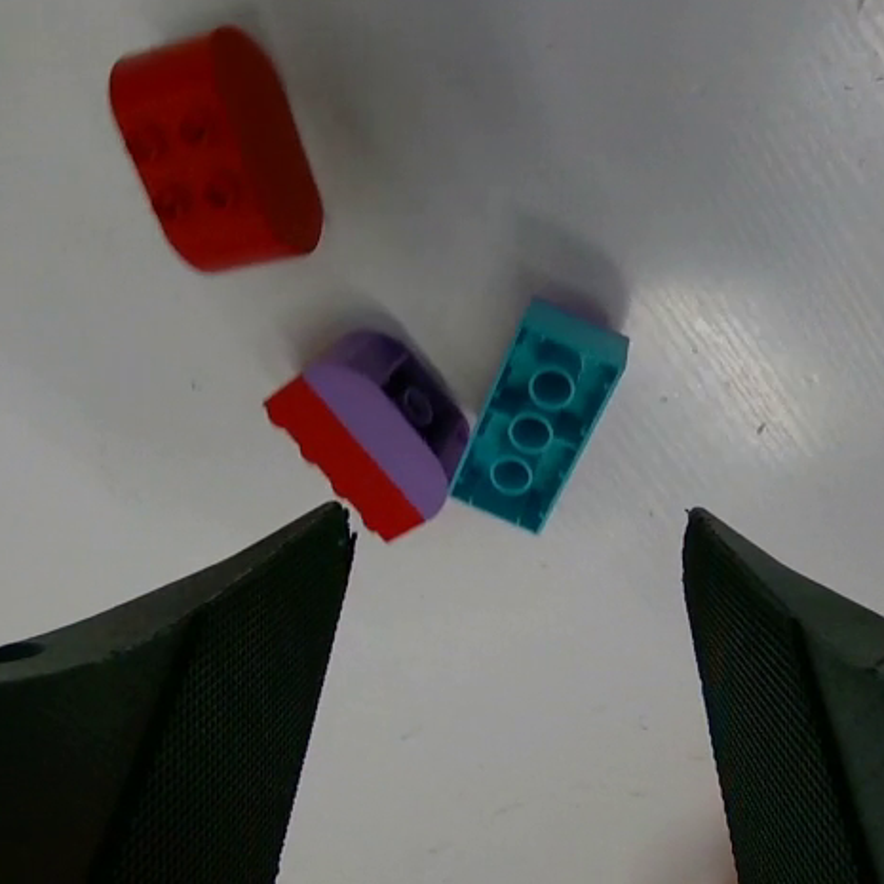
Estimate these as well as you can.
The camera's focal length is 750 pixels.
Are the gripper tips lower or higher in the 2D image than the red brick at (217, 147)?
lower
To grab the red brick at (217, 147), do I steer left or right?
left
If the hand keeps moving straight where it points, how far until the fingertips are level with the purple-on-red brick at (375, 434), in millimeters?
68 millimeters
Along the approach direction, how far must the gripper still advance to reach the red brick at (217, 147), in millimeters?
100 millimeters
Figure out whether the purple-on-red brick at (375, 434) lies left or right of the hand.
left
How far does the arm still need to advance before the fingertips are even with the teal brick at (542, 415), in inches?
2.3 inches
